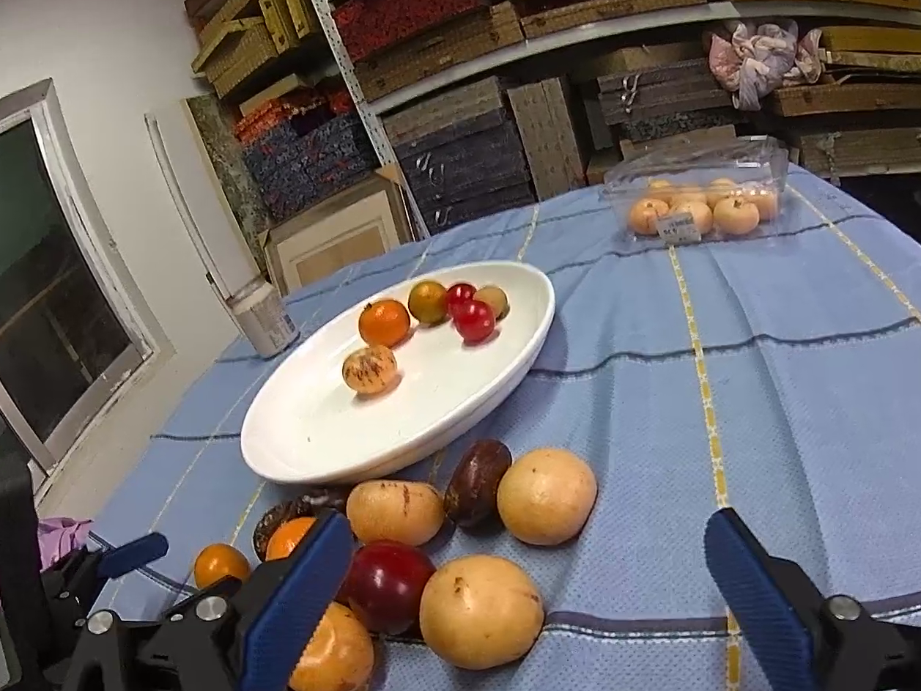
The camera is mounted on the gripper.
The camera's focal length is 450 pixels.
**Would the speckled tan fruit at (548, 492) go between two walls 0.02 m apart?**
no

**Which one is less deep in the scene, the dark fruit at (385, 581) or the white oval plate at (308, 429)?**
the dark fruit

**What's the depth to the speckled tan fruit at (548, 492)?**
0.181 m

